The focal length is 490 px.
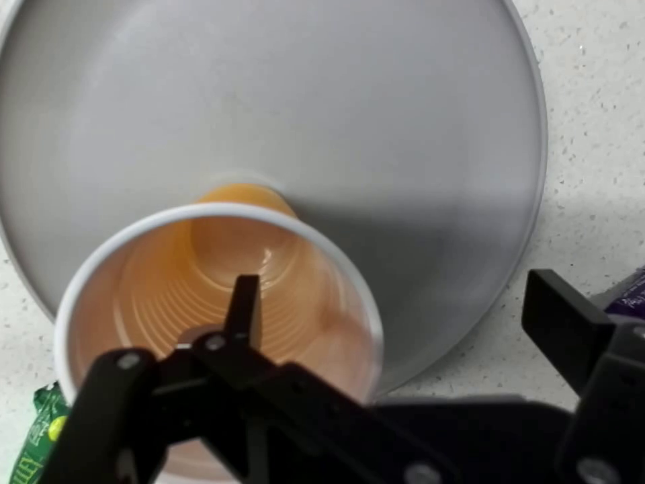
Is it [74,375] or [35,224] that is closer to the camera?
[74,375]

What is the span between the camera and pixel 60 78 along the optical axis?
0.217 m

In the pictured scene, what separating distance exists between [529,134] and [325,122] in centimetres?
10.1

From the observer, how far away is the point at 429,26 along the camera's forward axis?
0.233m

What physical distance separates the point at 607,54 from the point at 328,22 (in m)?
0.143

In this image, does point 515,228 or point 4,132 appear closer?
point 4,132

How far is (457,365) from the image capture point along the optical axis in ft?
0.971

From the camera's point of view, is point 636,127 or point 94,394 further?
point 636,127

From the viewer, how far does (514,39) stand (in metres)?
0.231

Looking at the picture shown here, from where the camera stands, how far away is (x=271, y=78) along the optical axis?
23.3 centimetres

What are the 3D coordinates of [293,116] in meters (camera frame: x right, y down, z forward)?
(-0.014, -0.061, 0.239)

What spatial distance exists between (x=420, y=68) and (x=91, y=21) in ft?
0.503

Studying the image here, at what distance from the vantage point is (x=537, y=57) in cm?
24.9

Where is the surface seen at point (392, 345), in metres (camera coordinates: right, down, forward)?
(0.039, 0.058, 0.276)

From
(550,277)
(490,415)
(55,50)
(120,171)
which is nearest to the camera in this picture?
(490,415)

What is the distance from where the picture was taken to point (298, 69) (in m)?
0.234

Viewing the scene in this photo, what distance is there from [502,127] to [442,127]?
29 millimetres

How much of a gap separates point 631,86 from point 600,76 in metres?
0.019

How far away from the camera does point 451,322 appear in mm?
271

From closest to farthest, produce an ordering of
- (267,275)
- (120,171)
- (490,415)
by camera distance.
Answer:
(490,415)
(120,171)
(267,275)

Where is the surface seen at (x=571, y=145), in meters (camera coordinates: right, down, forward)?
(0.131, -0.051, 0.265)

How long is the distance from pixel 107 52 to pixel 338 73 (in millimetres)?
107

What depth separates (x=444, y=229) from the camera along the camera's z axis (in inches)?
10.48
